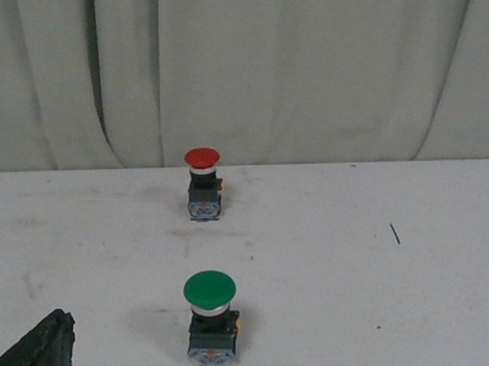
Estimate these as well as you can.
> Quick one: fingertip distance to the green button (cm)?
29.3
